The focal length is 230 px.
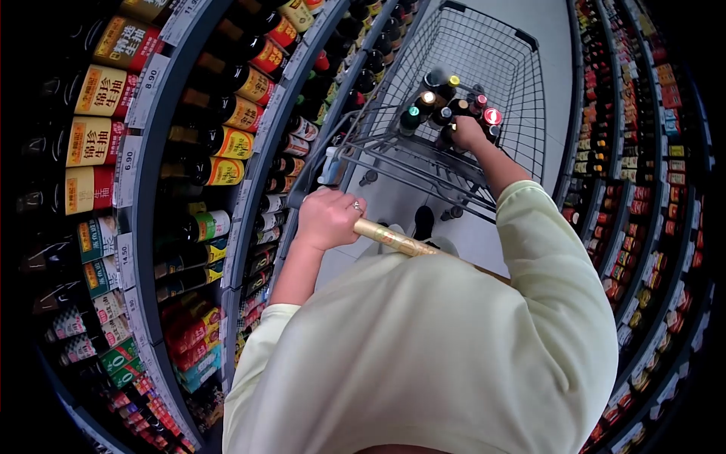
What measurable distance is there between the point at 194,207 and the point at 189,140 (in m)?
0.265

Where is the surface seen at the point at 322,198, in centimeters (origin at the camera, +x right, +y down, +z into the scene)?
(-6.9, -3.7, 33.6)

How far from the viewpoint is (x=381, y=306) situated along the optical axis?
20.1cm

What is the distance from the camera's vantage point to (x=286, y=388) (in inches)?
6.04

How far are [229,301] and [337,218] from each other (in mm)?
528

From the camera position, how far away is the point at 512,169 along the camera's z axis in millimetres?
335

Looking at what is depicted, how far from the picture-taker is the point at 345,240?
0.361 m

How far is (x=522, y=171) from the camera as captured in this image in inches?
12.68

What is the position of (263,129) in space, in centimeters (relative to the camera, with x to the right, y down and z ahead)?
(-24.4, -21.6, 46.3)

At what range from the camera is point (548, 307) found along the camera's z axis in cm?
13.3

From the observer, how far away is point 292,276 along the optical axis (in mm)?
338

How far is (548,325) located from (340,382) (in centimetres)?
16.3

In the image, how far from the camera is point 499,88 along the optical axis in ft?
2.374

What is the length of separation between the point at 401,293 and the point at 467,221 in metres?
1.154

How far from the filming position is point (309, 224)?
0.343 metres

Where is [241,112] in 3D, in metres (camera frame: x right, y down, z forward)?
(-0.254, -0.221, 0.372)
